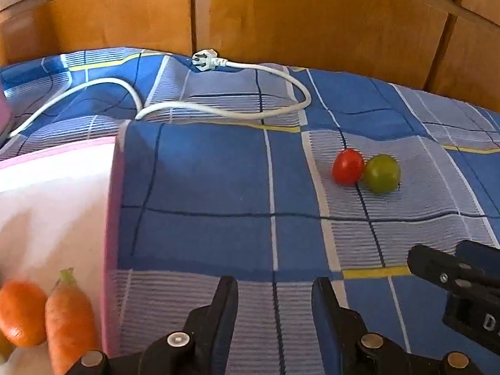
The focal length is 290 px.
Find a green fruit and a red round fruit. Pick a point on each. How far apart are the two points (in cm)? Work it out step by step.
Green fruit: pixel (382, 176), depth ≈ 22.6 cm
Red round fruit: pixel (347, 170), depth ≈ 23.1 cm
Difference across the image ≈ 2.9 cm
Depth difference = 23.1 − 22.6 = 0.5 cm
Distance = √(difference across the image² + depth difference²) = √(2.9² + 0.5²) = 2.9 cm
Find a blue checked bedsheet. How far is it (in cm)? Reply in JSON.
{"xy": [219, 197], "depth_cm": 21.5}
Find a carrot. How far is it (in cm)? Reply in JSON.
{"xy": [69, 317], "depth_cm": 11.1}
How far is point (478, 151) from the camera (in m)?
0.312
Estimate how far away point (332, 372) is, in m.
0.072
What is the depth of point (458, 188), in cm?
25.3
